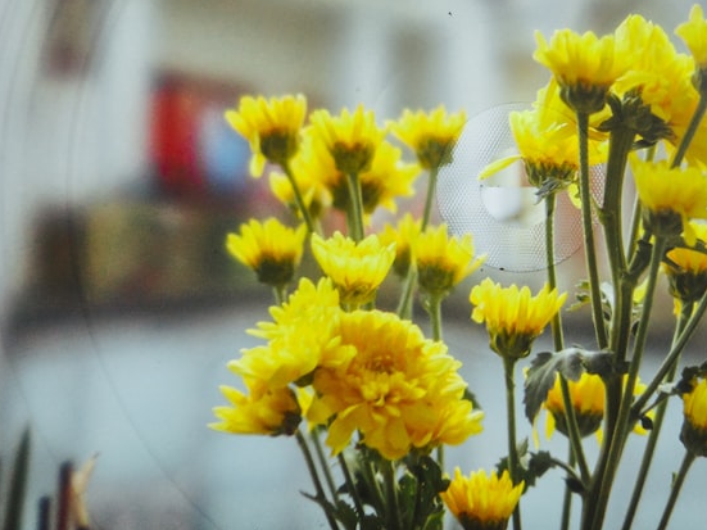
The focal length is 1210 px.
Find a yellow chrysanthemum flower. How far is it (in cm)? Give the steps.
Pixel: (391, 389)
Endpoints: (320, 366), (480, 426)
Size in the image = sqrt((480 - 320)**2 + (426 - 366)**2) = 171 px
Physical size ~ 6.2 cm
Distance from the camera = focal length * physical size / size in the image = 1210 * 6.2 / 171 = 43.9 cm
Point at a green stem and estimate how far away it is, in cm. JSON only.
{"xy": [624, 410], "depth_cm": 46.9}
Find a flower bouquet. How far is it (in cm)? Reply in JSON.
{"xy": [590, 385], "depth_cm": 48.4}
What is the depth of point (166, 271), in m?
0.546
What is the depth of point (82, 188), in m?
0.551
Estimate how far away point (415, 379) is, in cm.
44.2
